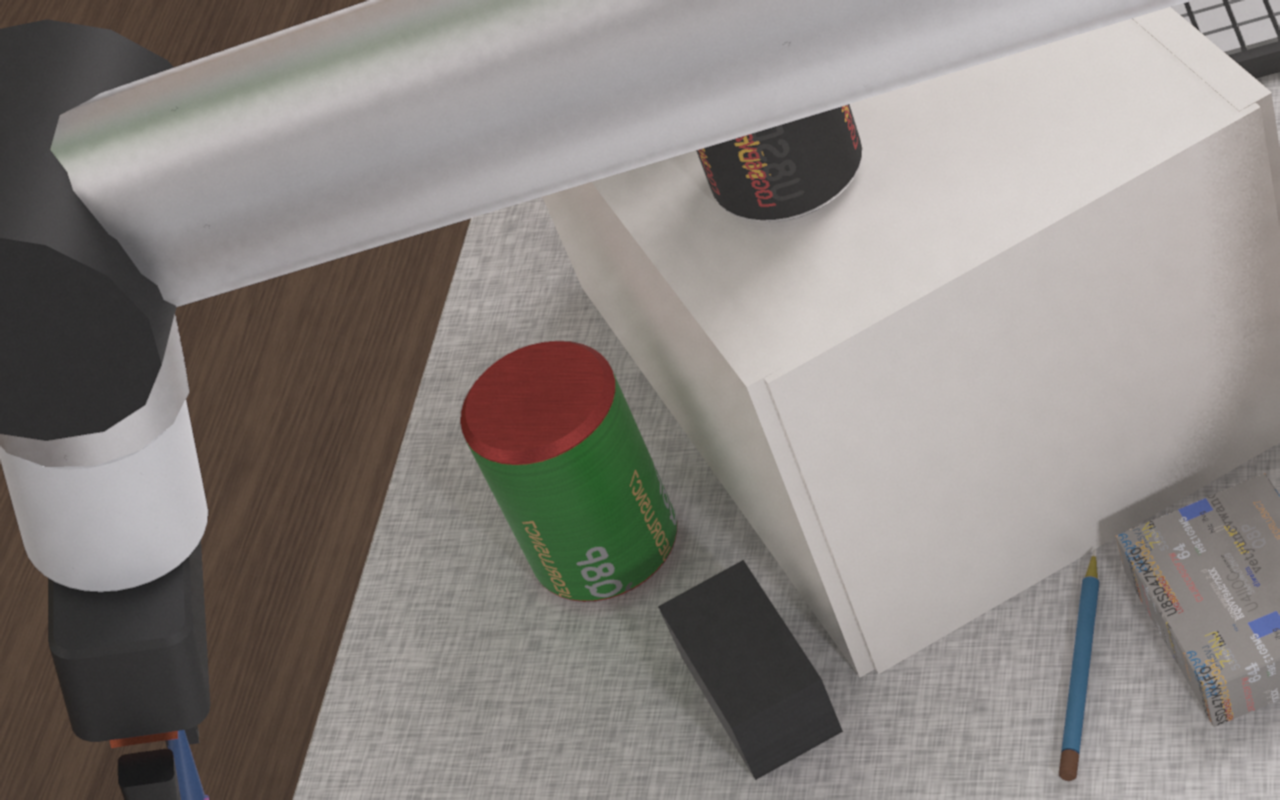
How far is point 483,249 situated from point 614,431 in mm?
284

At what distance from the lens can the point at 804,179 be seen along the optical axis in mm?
1034

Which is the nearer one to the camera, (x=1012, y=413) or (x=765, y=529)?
(x=1012, y=413)

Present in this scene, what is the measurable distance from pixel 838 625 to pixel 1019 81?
24.6cm

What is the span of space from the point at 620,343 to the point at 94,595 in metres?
0.505

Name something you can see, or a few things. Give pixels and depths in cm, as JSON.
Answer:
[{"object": "block", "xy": [751, 669], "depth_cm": 110.1}, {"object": "pen", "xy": [1079, 673], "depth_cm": 108.9}]

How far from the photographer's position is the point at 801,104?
0.676 m

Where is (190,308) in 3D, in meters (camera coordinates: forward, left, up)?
(2.808, 0.495, 0.101)

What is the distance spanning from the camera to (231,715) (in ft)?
7.833

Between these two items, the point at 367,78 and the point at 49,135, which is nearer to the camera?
the point at 367,78

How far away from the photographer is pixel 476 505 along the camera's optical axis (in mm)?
1271

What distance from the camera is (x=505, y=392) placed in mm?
1158

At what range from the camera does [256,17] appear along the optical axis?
3.150 m

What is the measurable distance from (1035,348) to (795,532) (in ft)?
0.421

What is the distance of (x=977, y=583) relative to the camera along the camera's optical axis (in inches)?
44.12

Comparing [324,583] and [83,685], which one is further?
[324,583]

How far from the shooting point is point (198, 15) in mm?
3191

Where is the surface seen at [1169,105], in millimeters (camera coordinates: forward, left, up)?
(1032, -215, 119)
